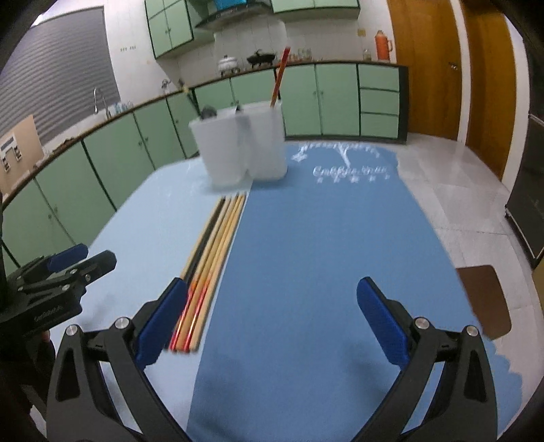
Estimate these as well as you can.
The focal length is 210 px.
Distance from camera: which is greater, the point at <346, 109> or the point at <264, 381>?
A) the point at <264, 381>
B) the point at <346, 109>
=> B) the point at <346, 109>
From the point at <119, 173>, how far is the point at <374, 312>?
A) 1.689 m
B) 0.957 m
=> A) 1.689 m
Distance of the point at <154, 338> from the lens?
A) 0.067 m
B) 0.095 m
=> A) 0.067 m
